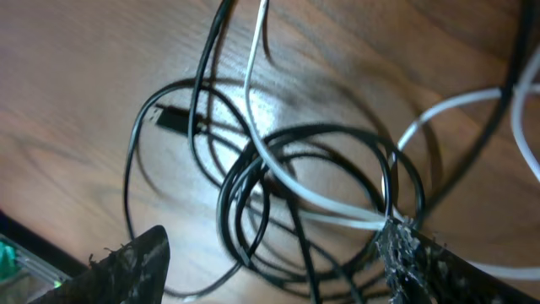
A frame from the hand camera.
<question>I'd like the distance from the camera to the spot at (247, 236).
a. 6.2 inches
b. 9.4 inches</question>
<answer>b</answer>
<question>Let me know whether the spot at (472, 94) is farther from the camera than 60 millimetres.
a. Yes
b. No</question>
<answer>a</answer>
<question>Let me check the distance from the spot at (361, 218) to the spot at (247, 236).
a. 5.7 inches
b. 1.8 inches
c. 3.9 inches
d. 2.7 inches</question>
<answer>c</answer>
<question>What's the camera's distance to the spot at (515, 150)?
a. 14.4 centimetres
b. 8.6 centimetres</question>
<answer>a</answer>
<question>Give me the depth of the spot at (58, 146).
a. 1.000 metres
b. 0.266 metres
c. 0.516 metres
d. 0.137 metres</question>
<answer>b</answer>
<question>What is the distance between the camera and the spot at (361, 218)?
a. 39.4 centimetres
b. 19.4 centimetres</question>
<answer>b</answer>
